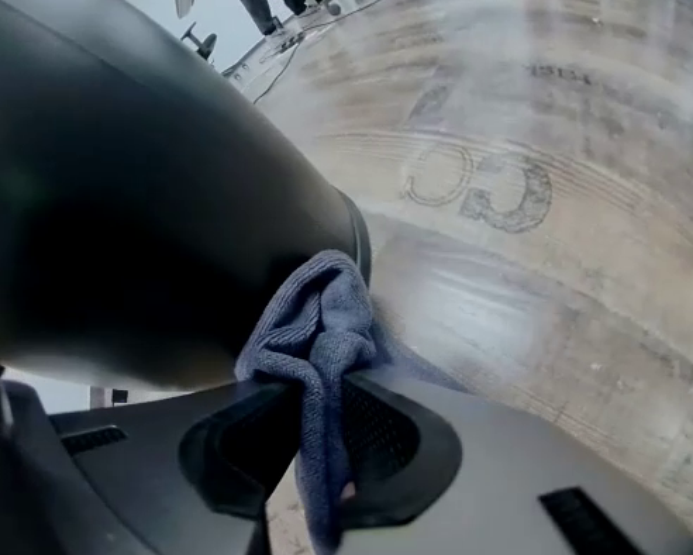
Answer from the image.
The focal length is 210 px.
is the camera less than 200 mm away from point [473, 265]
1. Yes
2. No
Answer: 1.
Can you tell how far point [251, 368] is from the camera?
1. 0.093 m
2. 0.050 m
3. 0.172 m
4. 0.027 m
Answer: 1.
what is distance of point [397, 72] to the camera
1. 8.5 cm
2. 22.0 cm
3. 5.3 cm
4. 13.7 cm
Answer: 2.
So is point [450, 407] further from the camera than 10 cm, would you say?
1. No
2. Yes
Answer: 1.
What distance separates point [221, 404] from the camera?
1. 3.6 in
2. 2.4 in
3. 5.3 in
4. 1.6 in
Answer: 2.
